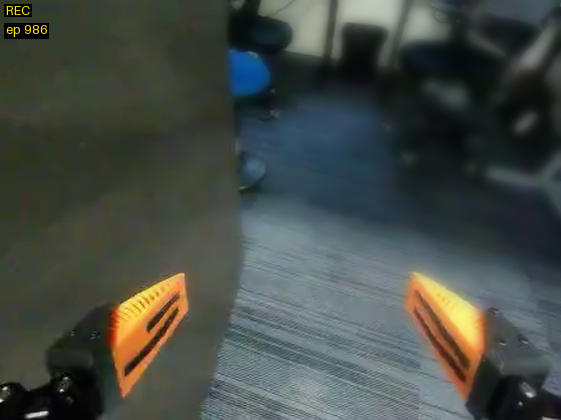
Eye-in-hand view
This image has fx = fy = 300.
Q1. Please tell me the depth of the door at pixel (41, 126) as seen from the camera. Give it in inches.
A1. Seen from the camera, the door at pixel (41, 126) lies at a depth of 8.8 inches.

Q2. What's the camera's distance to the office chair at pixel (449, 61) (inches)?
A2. The camera depth at the office chair at pixel (449, 61) is 58.1 inches.

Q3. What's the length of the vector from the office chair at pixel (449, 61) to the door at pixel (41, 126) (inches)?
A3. A string stretched from the office chair at pixel (449, 61) to the door at pixel (41, 126) would measure 69.3 inches.

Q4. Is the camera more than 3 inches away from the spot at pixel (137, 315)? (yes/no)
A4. yes

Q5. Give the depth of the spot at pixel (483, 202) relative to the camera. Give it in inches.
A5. In camera coordinates, the spot at pixel (483, 202) has a depth of 59.5 inches.

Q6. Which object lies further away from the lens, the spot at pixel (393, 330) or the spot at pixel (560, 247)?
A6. Of the spot at pixel (393, 330) and the spot at pixel (560, 247), the more distant from the viewpoint is the spot at pixel (560, 247).

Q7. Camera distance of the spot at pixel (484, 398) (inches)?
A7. The z-distance from the camera to the spot at pixel (484, 398) is 4.3 inches.

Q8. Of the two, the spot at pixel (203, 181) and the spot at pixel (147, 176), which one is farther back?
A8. Depth comparison of the spot at pixel (203, 181) and the spot at pixel (147, 176): the farther is the spot at pixel (203, 181).

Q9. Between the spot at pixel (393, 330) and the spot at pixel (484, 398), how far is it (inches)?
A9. Taking depth into account, the spot at pixel (484, 398) and the spot at pixel (393, 330) are 40.1 inches apart.

